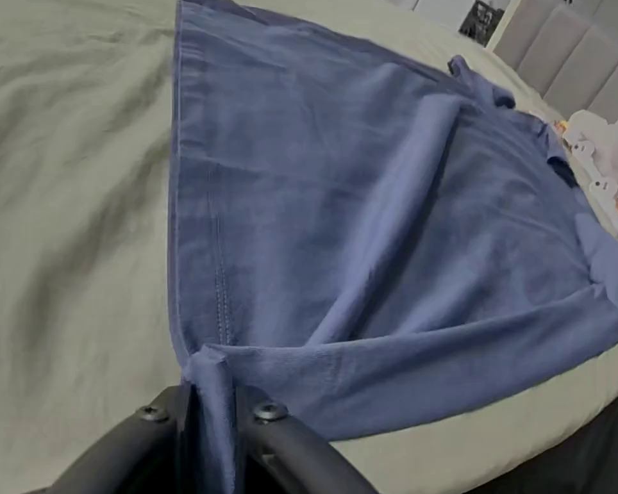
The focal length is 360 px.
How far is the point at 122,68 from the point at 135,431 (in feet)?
0.75

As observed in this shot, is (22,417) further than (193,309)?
No

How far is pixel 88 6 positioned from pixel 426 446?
417 millimetres

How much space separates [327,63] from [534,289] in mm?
271

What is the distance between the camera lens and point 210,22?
296 millimetres

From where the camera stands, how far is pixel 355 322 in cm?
15.0

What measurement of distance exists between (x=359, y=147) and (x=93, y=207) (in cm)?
17.7

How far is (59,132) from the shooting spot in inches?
5.76

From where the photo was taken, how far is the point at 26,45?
180 mm

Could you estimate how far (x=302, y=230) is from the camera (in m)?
0.17

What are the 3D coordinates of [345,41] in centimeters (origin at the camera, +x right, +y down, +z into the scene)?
(5.7, -25.0, 40.6)

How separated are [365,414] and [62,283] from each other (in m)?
0.12

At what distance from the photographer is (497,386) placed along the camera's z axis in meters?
0.17

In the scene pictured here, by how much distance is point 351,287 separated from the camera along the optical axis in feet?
0.52

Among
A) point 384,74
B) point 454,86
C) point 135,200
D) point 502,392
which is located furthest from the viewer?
point 454,86

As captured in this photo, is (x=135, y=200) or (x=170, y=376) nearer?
(x=170, y=376)

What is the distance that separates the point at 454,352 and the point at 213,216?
12.8cm

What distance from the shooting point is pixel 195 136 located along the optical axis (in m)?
0.19

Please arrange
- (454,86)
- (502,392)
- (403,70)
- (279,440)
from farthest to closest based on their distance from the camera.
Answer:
(454,86) → (403,70) → (502,392) → (279,440)

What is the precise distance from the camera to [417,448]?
0.426ft

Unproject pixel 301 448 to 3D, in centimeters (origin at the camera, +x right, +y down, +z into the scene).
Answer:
(0.0, 4.2, 6.9)

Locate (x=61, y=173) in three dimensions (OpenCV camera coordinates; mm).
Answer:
(-109, -33, 134)
